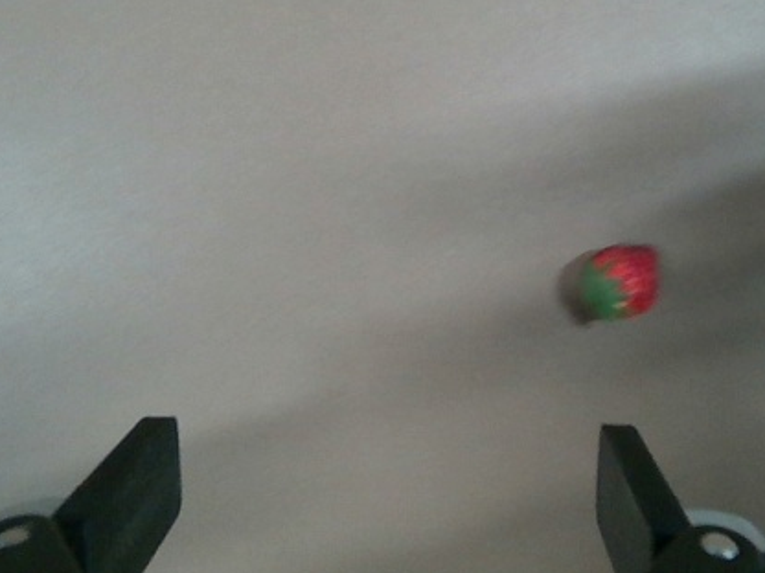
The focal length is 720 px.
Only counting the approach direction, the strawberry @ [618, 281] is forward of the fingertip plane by 5.3 in.
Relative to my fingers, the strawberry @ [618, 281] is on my right.
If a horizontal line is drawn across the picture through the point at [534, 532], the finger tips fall above it.
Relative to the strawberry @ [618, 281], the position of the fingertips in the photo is lower.
